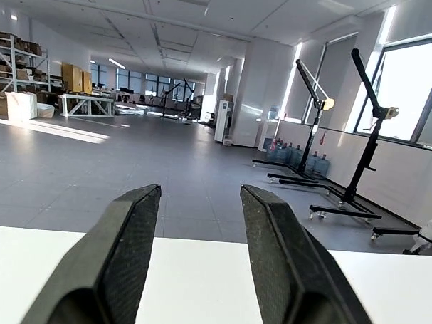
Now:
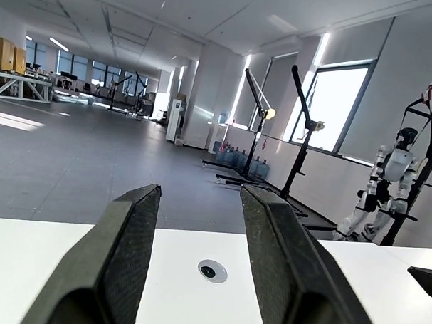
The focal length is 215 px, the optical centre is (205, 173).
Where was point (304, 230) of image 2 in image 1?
on the gripper
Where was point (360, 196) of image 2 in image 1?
out of view
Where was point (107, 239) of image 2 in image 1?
on the gripper
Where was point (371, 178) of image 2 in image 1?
out of view
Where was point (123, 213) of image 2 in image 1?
on the gripper
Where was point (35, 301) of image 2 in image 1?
on the gripper
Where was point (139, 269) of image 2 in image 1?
on the gripper
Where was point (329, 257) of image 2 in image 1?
on the gripper
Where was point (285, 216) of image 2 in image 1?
on the gripper
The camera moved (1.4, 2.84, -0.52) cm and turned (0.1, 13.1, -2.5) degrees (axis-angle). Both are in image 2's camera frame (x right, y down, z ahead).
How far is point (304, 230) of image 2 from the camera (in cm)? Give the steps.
In image 1: it moves with the camera, so can't triangulate
Estimated depth ≈ 6.2 cm
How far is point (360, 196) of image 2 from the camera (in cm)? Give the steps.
In image 1: out of view, so can't triangulate
Estimated depth ≈ 199.7 cm
